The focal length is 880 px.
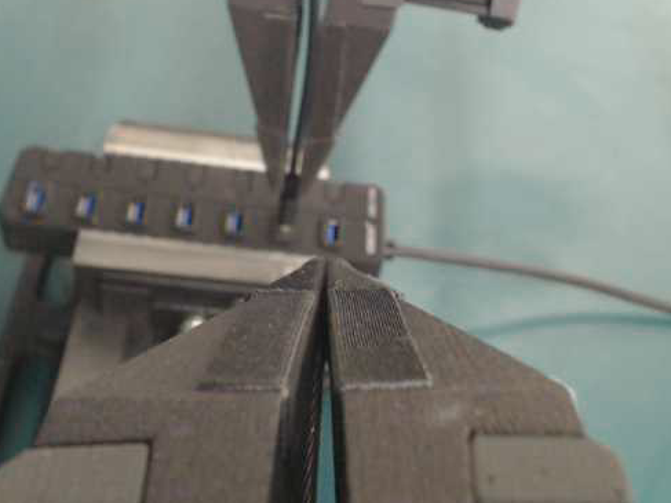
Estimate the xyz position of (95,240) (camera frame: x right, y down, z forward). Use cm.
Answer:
(-9.6, -0.4, 35.4)

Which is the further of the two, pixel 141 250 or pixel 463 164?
pixel 463 164

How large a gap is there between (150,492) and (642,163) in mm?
478

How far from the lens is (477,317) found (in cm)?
42.3

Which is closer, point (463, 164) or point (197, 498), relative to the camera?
point (197, 498)

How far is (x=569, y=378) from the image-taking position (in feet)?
1.340

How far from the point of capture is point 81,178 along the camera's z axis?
37.3cm

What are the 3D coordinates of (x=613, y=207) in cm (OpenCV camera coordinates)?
(15.4, -2.4, 48.2)

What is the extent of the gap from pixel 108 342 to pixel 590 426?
21.5cm

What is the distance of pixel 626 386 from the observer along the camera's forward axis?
410 millimetres

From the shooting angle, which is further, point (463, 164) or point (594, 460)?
point (463, 164)

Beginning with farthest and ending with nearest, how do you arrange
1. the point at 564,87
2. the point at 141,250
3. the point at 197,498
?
the point at 564,87, the point at 141,250, the point at 197,498

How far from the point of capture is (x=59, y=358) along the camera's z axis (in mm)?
372

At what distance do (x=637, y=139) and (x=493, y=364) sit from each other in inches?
18.05

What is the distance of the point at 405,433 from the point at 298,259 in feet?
0.914

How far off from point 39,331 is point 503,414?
1.073 feet

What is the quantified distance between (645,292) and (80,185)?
0.282m

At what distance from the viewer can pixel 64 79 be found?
0.483 meters

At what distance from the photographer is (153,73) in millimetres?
496

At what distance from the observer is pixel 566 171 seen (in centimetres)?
49.4

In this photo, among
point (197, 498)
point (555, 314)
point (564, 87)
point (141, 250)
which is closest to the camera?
point (197, 498)

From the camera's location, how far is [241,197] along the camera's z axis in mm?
376

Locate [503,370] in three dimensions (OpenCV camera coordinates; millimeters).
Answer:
(18, 13, 96)
